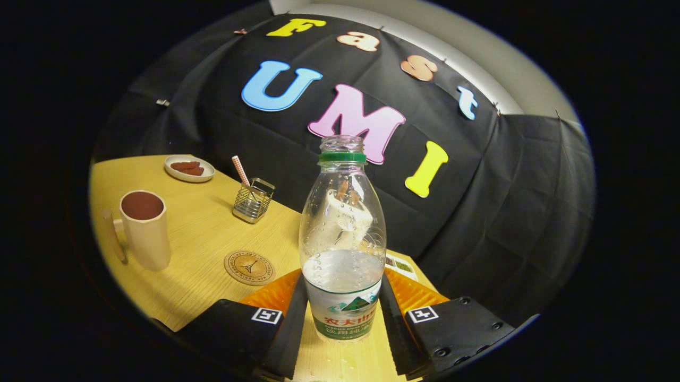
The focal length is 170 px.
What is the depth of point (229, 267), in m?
0.198
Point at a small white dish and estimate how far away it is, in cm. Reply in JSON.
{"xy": [209, 176], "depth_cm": 44.7}
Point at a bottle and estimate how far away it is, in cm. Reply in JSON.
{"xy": [343, 245], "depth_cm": 9.6}
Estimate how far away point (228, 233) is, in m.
0.277
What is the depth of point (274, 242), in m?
0.323
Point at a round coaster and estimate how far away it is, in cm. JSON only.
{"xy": [248, 267], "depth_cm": 22.0}
